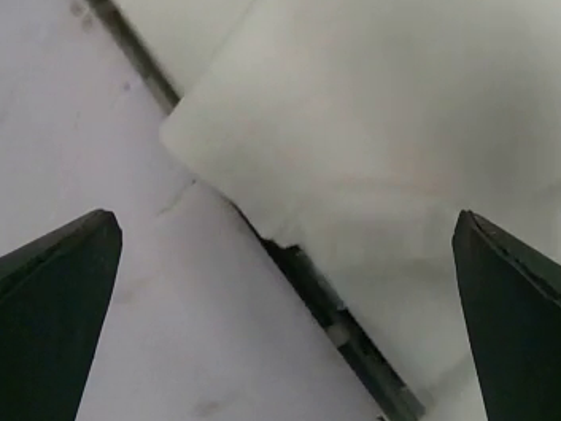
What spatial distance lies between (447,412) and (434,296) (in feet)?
0.14

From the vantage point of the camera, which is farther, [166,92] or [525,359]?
[166,92]

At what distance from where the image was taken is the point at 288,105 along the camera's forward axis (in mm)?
217

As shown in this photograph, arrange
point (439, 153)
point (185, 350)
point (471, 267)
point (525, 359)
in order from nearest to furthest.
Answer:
point (525, 359), point (471, 267), point (439, 153), point (185, 350)

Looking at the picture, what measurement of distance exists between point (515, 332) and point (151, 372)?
22.6 cm

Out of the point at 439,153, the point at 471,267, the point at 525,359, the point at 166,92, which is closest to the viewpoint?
the point at 525,359

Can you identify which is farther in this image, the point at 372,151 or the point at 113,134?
the point at 113,134

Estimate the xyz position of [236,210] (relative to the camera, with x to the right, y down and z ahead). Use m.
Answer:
(-0.017, 0.000, 0.243)

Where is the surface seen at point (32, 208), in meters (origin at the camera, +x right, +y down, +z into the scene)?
(-0.115, -0.001, 0.294)

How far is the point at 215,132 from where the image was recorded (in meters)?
0.23

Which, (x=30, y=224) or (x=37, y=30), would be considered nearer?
(x=37, y=30)

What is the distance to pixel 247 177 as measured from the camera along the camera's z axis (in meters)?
0.23

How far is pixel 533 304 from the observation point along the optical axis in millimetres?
98

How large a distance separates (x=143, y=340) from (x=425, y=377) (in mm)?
130

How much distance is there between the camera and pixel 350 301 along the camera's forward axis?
0.24 metres

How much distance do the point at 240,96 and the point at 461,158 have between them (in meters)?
0.08

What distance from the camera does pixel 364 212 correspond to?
0.726 ft

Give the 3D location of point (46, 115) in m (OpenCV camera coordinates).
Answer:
(-0.099, -0.041, 0.267)

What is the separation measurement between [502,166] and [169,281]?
0.15 metres

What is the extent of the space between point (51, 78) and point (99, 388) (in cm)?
15.8

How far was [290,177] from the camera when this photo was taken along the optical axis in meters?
0.23

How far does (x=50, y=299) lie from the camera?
0.11 m

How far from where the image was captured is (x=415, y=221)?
0.702 ft
